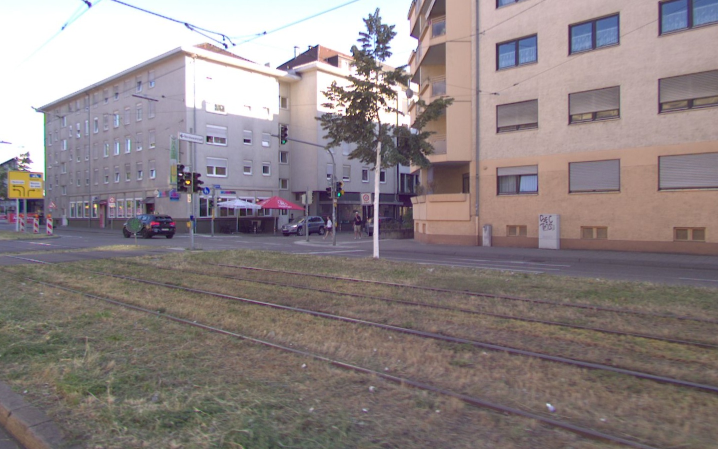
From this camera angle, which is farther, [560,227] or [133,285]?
[560,227]

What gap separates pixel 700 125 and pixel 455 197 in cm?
1009

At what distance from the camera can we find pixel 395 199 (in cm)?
5632

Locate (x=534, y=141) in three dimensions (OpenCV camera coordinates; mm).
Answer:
(7532, -3473, 21215)

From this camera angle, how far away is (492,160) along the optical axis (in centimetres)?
2262

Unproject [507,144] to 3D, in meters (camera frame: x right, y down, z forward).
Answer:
(6.65, -3.48, 22.08)

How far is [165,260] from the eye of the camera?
47.4ft

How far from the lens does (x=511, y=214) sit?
869 inches

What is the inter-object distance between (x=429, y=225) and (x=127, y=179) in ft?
116

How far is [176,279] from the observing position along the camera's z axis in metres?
10.4

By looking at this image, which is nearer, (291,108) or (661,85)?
(661,85)

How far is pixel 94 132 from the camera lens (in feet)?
176

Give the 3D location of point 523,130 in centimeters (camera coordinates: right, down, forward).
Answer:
(720, -398, 2156)

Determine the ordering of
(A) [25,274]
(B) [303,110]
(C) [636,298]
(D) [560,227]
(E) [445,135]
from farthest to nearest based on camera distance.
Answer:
(B) [303,110], (E) [445,135], (D) [560,227], (A) [25,274], (C) [636,298]

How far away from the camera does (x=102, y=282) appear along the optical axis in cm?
1001

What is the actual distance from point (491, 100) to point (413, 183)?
625cm

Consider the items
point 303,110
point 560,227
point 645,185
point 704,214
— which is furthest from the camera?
point 303,110

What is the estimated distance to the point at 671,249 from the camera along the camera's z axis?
17.9 meters

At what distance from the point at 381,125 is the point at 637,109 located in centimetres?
1031

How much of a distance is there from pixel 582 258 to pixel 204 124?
112 ft

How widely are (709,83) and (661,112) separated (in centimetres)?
166

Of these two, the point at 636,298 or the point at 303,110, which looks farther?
the point at 303,110

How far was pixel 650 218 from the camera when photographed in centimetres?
1828
